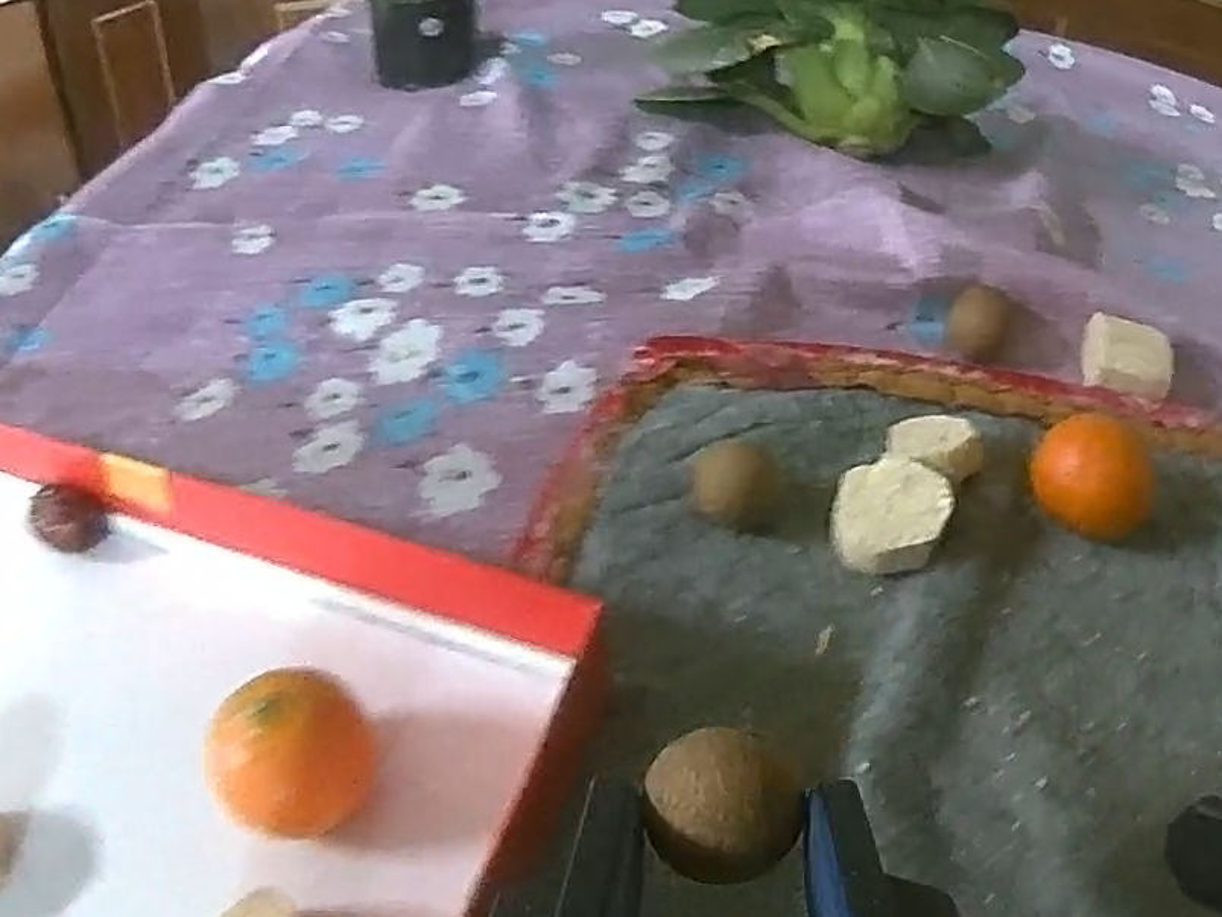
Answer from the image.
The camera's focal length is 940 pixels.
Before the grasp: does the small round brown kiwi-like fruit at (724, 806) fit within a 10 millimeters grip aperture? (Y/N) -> N.
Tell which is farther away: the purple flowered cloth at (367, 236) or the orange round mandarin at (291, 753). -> The purple flowered cloth.
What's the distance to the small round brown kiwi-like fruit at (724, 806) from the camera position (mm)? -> About 117 millimeters.
